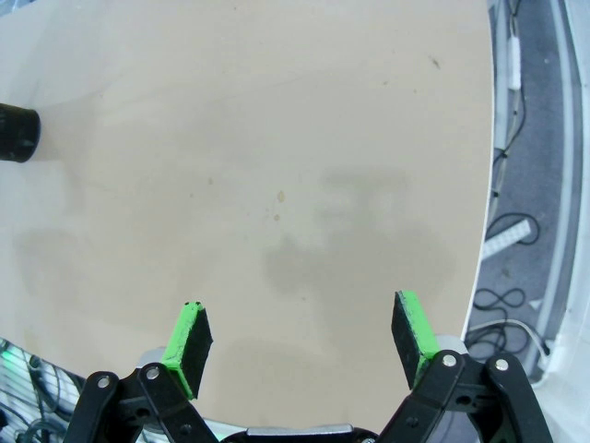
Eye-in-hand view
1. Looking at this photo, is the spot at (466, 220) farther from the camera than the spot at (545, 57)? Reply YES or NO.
NO
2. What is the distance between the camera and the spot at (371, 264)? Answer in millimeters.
I'd say 346 mm.
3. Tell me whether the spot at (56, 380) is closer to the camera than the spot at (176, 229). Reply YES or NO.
NO
